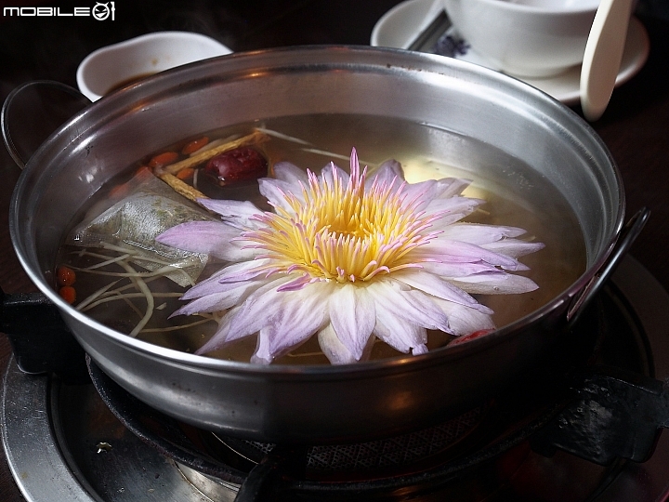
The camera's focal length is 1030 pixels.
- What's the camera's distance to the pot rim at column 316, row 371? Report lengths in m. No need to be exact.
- 0.35 m
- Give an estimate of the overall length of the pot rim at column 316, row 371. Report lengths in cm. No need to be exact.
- 22 cm
